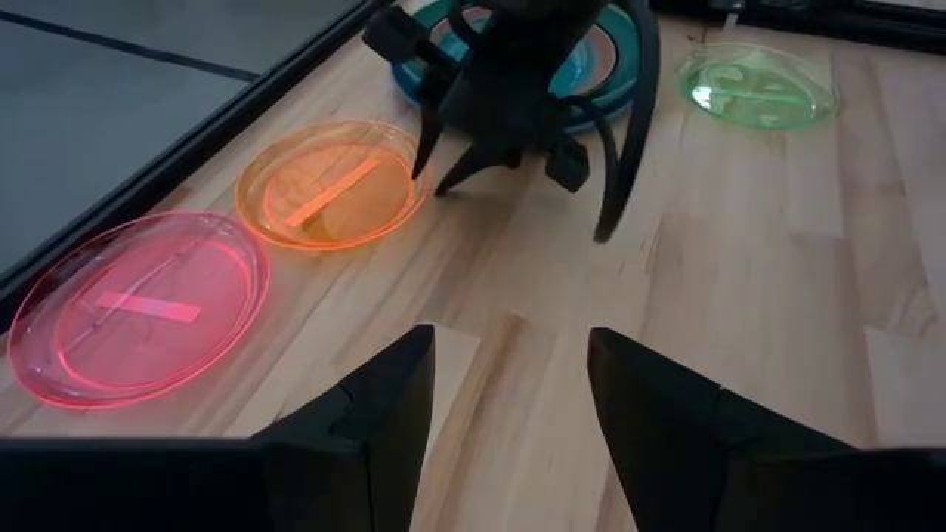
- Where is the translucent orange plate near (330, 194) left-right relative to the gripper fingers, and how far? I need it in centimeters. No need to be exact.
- Best guess: 13 cm left.
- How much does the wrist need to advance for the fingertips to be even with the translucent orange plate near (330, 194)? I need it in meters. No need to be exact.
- It's 0.30 m.
